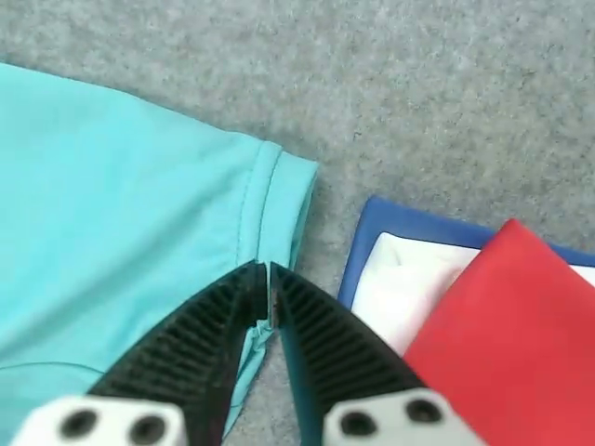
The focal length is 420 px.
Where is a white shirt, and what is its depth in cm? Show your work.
Position in the image: (400, 280)
Edges: (371, 251), (437, 301)
Apparent size = sqrt((437 - 371)^2 + (301 - 251)^2) = 83 px
Physical size: about 3.2 cm
Depth = focal length * physical size / apparent size = 420 * 3.2 / 83 = 16.2 cm
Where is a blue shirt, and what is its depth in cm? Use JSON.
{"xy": [367, 233], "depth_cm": 17.9}
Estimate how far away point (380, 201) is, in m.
0.176
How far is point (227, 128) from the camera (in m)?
0.174
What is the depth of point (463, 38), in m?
0.172
